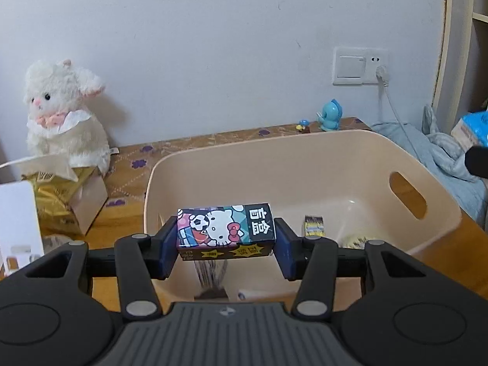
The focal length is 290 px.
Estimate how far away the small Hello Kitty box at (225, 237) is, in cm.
15.1
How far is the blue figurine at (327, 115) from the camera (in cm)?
62.8
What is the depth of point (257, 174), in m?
0.36
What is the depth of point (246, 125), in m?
0.64
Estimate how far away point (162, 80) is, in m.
0.55
